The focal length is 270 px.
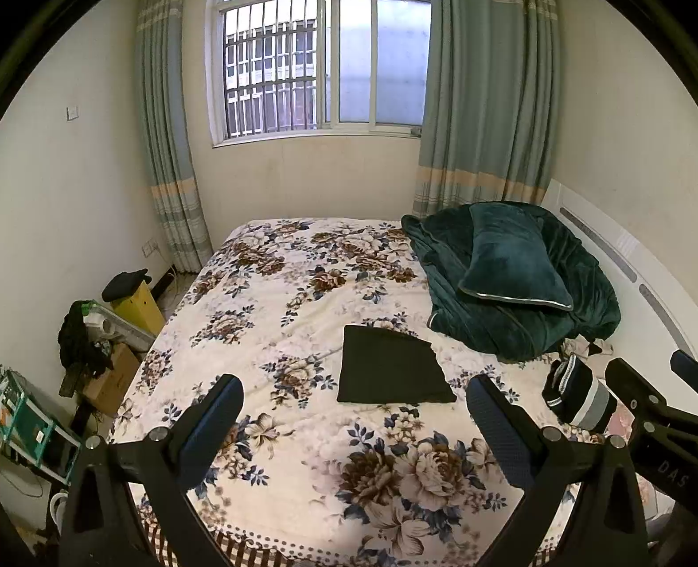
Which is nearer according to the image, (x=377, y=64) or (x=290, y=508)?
(x=290, y=508)

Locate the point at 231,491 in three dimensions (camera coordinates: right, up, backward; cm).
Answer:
(-27.8, -48.3, -44.9)

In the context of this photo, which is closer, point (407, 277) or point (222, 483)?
point (222, 483)

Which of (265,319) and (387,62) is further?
(387,62)

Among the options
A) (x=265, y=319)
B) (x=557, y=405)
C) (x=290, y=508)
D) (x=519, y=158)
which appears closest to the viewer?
(x=290, y=508)

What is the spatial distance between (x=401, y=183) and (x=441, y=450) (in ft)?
4.74

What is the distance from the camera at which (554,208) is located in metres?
1.26

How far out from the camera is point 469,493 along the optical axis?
0.46 metres

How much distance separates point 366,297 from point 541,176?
56.35 inches

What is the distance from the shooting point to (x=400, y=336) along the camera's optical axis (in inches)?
33.22

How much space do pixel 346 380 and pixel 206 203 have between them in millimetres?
1668

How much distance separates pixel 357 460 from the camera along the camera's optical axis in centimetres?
54.6

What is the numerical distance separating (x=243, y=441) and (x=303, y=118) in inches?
71.09

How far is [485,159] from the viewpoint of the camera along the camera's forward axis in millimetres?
1361

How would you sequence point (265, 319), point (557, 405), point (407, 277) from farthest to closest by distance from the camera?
point (407, 277) → point (265, 319) → point (557, 405)

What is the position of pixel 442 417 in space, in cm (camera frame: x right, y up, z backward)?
(25.0, -35.9, -63.8)

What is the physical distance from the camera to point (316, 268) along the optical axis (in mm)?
1149

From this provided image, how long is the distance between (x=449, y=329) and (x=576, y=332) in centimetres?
52.8

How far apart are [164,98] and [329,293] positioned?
1612 mm

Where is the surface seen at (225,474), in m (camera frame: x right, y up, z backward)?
(-0.300, -0.456, -0.485)

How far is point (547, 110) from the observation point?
1.06 meters

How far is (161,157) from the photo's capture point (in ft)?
4.35

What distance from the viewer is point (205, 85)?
1.21 metres
